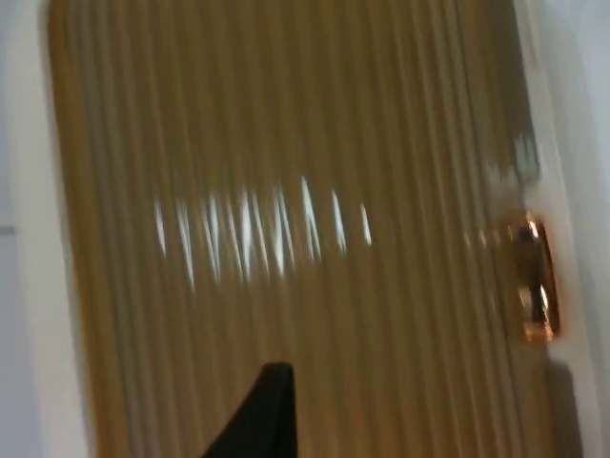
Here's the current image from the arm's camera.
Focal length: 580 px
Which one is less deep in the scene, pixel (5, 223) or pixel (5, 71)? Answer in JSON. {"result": "pixel (5, 71)"}
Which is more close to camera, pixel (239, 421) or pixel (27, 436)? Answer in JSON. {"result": "pixel (239, 421)"}
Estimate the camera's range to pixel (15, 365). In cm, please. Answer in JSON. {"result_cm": 49.8}
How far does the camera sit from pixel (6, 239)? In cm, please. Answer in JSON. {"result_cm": 48.5}
